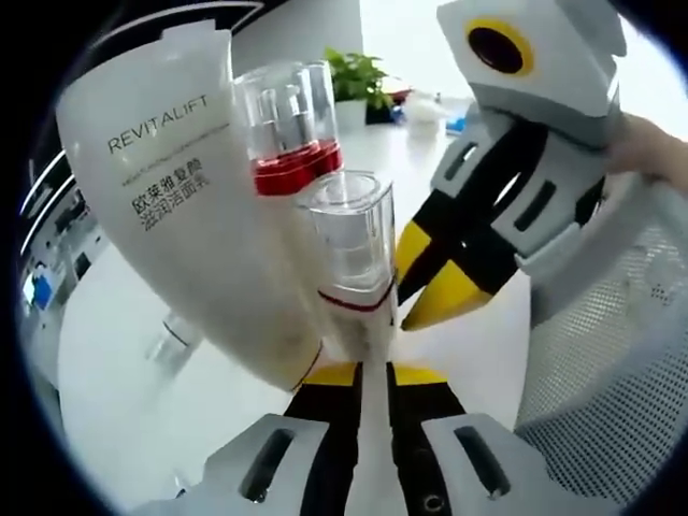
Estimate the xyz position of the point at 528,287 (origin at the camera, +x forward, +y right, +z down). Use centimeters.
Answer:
(17.4, 15.0, 2.1)

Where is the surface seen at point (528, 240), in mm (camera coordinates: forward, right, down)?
(72, 62, -10)

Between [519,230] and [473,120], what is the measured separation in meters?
0.069

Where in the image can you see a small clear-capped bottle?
(349, 253)

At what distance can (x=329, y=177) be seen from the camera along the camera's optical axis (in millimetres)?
77

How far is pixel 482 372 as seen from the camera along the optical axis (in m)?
0.129

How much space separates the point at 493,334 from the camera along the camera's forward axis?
0.487 ft

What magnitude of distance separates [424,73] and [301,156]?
215.4 cm

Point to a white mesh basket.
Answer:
(614, 355)

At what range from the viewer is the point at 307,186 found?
0.074m

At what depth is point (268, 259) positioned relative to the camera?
74 mm

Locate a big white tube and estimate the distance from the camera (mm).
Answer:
[182, 203], 41 mm

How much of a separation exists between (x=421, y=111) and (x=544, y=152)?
24.35 inches

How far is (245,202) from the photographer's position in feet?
0.202

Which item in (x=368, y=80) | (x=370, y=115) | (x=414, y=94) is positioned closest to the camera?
(x=414, y=94)

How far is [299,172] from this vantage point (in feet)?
0.238

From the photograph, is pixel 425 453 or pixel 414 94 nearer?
pixel 425 453

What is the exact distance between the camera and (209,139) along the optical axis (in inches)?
1.72

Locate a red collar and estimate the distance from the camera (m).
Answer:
[296,170], 0.072 m

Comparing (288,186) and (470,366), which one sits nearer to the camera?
(288,186)

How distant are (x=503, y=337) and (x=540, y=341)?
0.034 m
